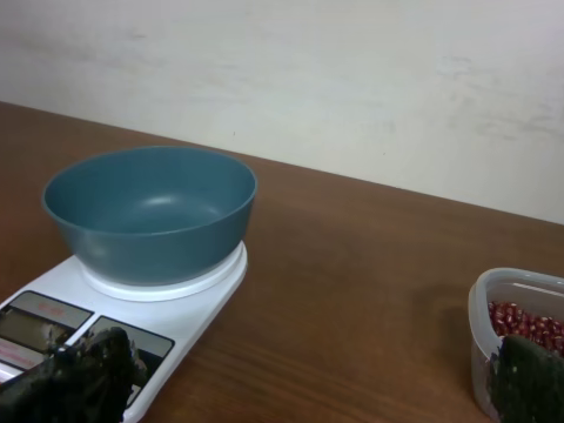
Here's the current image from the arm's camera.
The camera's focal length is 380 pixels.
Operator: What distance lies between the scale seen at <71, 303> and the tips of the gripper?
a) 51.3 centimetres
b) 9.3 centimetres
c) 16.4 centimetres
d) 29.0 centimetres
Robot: d
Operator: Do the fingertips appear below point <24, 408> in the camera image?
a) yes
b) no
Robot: b
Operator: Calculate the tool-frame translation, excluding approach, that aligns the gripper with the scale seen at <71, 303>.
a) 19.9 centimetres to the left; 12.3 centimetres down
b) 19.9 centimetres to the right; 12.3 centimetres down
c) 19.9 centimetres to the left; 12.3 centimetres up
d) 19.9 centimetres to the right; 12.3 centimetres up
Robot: a
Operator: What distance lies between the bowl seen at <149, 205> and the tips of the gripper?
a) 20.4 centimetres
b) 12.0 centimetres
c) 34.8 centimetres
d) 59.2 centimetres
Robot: c
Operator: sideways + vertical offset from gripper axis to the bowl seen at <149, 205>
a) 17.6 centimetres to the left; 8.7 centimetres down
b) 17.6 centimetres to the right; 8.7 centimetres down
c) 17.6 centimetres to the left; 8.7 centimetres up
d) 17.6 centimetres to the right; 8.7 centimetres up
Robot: a
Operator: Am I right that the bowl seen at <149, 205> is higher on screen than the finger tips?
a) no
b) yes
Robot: b
